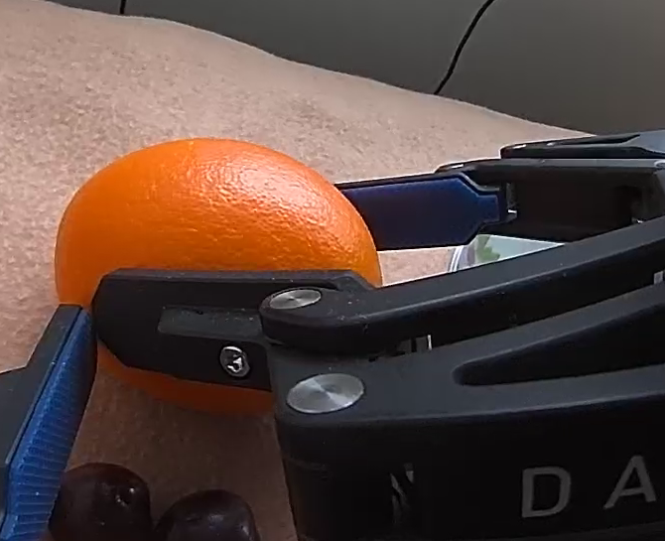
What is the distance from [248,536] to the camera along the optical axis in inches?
4.97

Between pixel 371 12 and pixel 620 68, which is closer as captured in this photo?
pixel 371 12

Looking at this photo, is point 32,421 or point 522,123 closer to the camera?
point 32,421

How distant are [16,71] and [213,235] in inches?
4.96

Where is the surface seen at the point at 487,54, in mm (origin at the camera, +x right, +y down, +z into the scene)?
(125, -161, 440)

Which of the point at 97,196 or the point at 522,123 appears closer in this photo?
the point at 97,196

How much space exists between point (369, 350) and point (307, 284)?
0.059 feet

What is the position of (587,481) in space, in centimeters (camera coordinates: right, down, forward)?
(2.5, 2.1, 5.4)

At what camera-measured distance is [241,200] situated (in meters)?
0.119

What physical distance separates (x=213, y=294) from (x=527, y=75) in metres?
0.446

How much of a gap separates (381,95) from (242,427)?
172 mm

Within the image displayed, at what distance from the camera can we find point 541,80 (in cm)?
47.5

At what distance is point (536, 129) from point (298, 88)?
0.153 m

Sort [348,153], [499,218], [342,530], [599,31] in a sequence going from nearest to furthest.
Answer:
[342,530]
[499,218]
[348,153]
[599,31]

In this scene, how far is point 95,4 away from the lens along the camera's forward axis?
1.124 ft

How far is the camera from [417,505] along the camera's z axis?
5.9cm

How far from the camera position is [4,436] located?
0.074 meters

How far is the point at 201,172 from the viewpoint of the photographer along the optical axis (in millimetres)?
120

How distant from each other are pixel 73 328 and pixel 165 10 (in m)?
0.317

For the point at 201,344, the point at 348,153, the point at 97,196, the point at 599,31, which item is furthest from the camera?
the point at 599,31

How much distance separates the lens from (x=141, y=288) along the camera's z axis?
0.101 m

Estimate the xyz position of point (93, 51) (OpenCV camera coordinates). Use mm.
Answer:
(-88, -81, 203)

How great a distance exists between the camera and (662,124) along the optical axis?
56.0 cm
